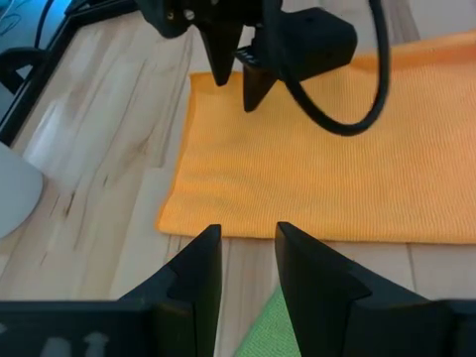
**To keep away from the green towel at (270, 338), should the gripper head left or head right?**
Left

**Which side of the image would the green towel at (270, 338) move toward on its way to the orange towel at (422, 181), the left or the right?**
Right

**which way does the orange towel at (422, 181) move in the image to get to the green towel at (270, 338), up or down?**
Down

